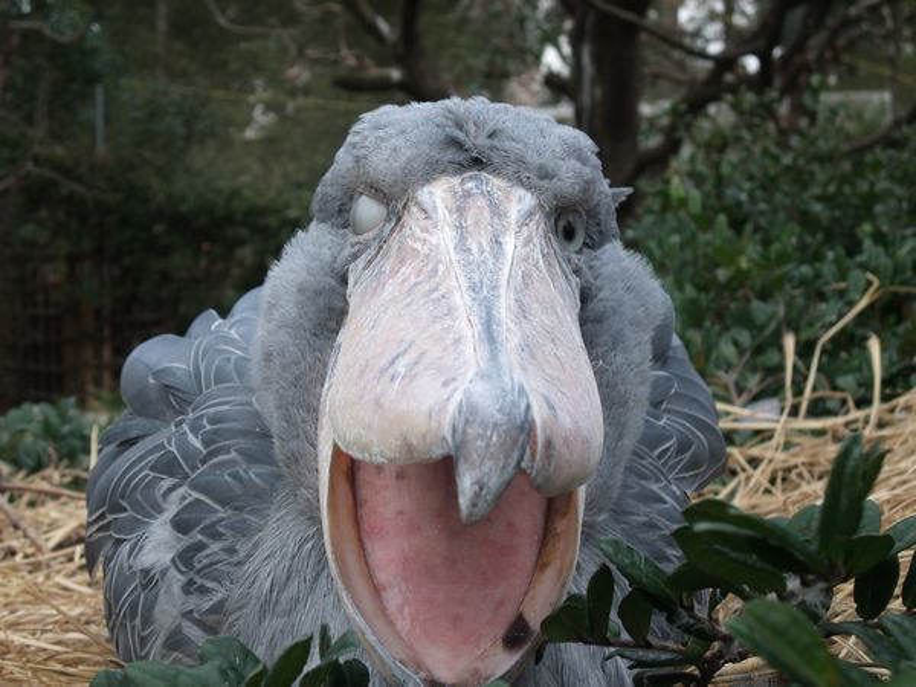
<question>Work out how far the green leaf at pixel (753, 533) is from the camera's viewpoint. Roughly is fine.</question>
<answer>79 centimetres.</answer>
